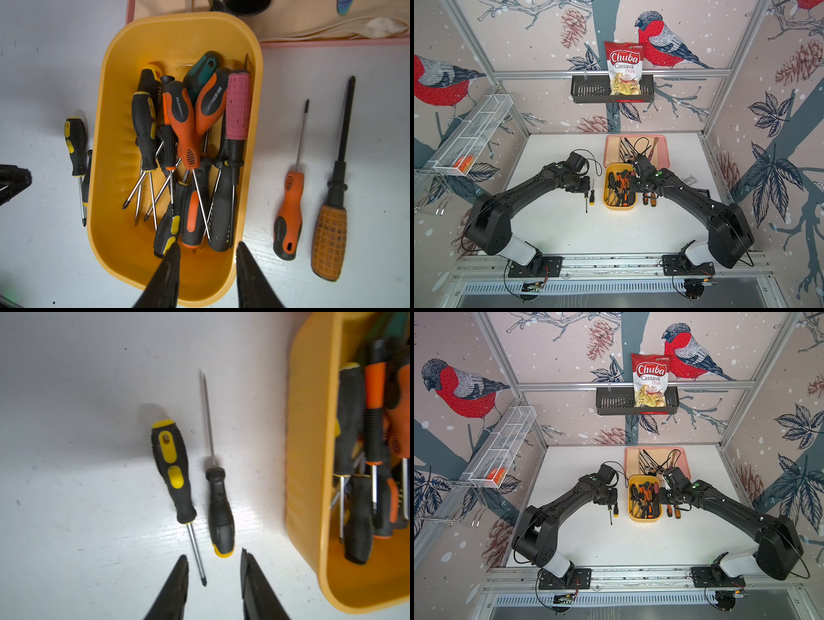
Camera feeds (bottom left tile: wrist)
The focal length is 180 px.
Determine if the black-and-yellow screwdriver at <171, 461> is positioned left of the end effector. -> Yep.
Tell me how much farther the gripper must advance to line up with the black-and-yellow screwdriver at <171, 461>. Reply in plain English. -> Ignoring sideways offset, the black-and-yellow screwdriver at <171, 461> is ahead of the fingertips along the gripper's axis by 5.8 cm.
